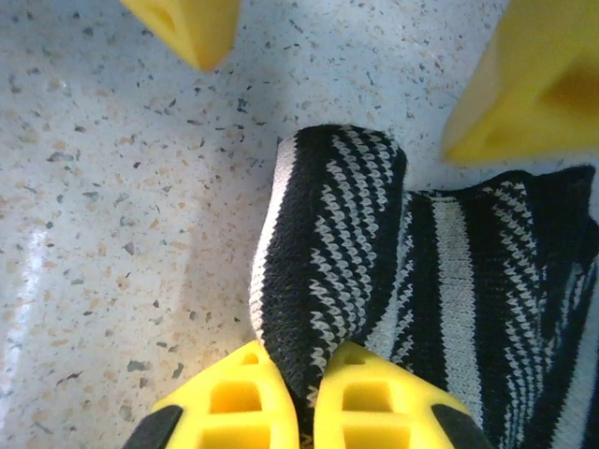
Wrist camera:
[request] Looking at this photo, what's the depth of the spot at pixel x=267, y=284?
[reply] The depth is 85 mm.
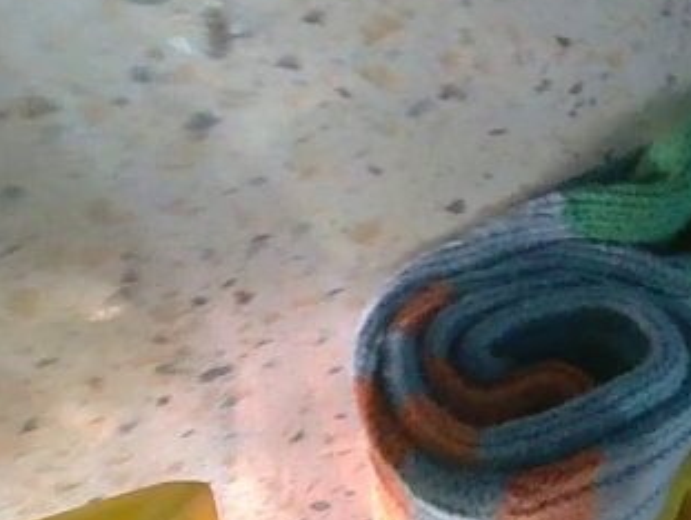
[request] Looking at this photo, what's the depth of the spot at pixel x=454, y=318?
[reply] The depth is 106 mm.
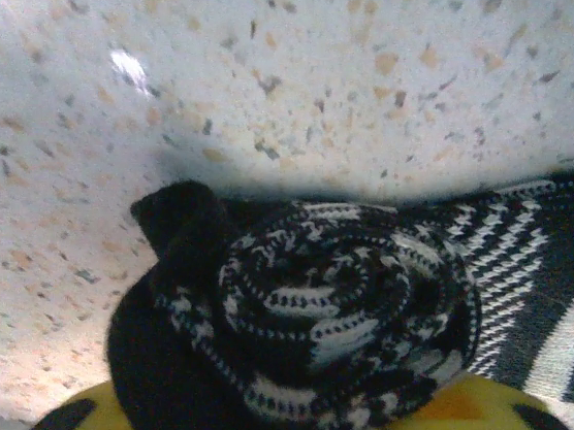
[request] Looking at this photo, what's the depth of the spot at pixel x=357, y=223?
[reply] The depth is 73 mm.
